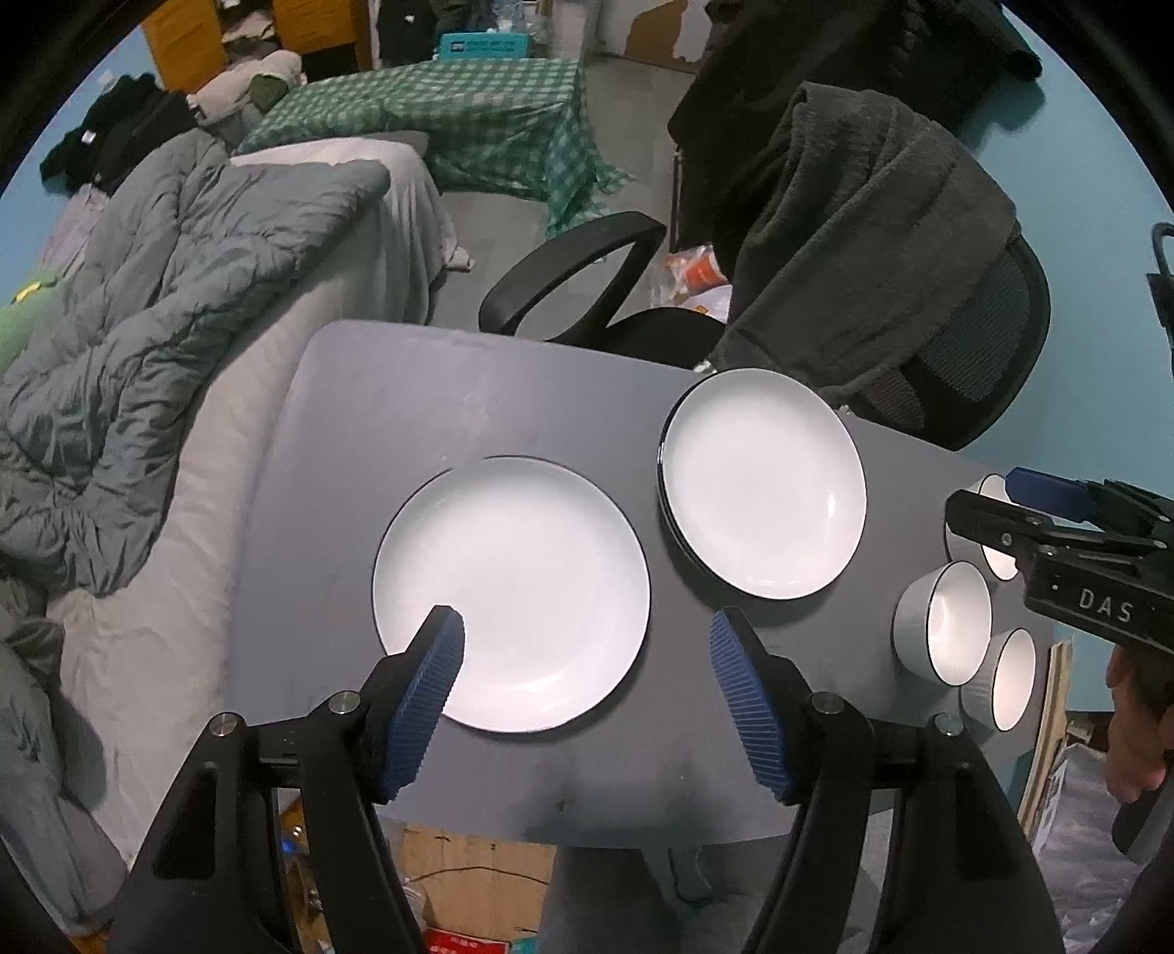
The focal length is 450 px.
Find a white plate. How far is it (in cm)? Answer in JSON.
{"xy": [519, 544], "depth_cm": 28.8}
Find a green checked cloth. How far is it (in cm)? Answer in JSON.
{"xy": [507, 127], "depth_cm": 95.0}
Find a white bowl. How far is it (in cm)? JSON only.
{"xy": [943, 610], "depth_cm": 31.1}
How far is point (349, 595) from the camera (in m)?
0.270
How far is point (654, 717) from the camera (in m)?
0.277
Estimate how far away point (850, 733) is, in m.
0.062
